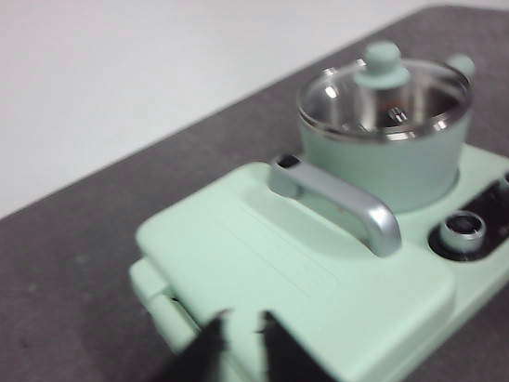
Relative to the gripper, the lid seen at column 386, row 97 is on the right.
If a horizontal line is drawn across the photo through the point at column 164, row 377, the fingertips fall above it.
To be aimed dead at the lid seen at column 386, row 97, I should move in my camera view up.
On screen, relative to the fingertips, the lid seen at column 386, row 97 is higher.
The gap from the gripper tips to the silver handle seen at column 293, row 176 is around 257 mm.
